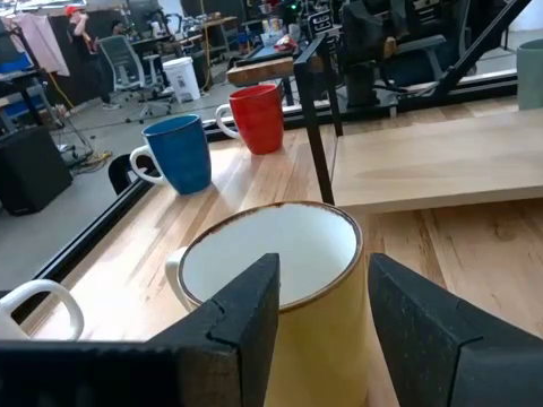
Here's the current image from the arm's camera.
Am I, at my fingertips, closer than 120 mm to the white handle seen at (40, 286)?
no
